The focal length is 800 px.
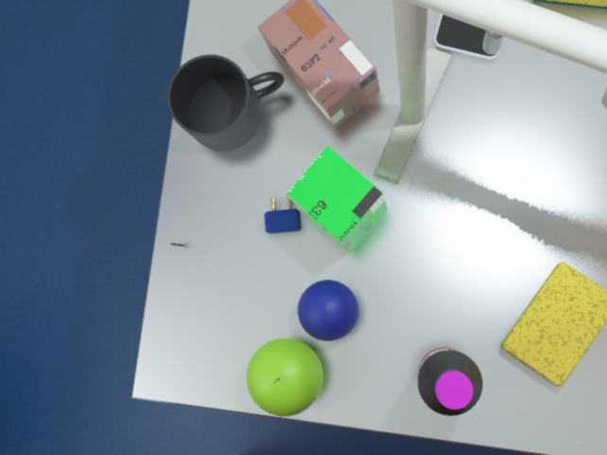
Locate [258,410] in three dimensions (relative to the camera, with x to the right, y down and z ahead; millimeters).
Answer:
(-50, 206, 904)

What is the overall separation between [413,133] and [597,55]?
1.258 ft

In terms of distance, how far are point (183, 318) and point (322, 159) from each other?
0.866 feet

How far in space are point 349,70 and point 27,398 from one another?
119.3cm

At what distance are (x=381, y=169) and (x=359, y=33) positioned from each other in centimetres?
16.7

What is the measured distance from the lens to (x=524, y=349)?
847mm

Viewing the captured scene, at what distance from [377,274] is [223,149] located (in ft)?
0.754

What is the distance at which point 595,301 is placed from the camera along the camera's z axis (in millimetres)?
842

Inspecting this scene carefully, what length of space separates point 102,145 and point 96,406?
1.826 feet

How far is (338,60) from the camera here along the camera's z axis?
85.6 centimetres

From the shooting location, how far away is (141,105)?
1.761 meters

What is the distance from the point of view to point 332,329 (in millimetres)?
845

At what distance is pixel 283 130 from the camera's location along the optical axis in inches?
37.02

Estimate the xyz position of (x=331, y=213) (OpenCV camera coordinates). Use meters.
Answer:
(0.028, -0.014, 0.799)

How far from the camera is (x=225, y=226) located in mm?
936

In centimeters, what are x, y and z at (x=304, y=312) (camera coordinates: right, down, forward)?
(0.2, 9.0, 85.1)

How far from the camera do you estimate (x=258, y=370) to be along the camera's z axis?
838mm

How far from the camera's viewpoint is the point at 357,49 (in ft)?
2.802
